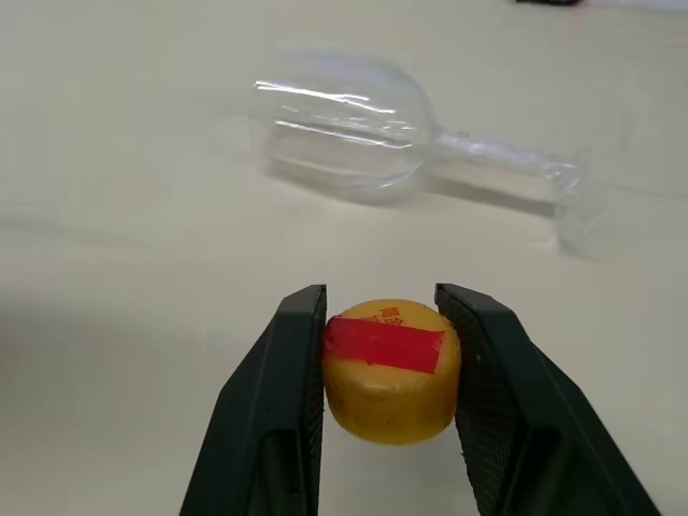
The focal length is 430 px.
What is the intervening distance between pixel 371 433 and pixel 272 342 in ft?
0.083

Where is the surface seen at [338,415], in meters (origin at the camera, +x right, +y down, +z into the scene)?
(0.000, 0.029, 0.079)

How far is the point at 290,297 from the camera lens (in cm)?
8.8

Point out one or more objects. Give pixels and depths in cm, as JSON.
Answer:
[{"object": "yellow cap", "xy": [389, 369], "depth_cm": 7.4}]

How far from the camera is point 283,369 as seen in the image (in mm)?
65

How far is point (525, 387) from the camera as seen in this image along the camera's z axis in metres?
0.062

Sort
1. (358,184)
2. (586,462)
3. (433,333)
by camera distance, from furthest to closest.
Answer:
(358,184) → (433,333) → (586,462)

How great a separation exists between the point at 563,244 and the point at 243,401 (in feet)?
0.666

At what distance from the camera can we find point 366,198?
0.229 m

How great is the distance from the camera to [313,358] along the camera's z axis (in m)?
0.069

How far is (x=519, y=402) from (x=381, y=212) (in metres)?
0.170

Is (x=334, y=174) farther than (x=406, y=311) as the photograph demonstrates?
Yes

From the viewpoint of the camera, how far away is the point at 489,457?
6.8 centimetres

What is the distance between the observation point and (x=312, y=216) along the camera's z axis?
223 mm

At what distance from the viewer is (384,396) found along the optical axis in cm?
7.2

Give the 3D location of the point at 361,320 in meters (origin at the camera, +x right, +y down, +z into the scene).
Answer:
(0.004, 0.012, 0.082)

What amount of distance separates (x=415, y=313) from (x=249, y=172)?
0.182m

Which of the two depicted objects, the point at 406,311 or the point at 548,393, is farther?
the point at 406,311
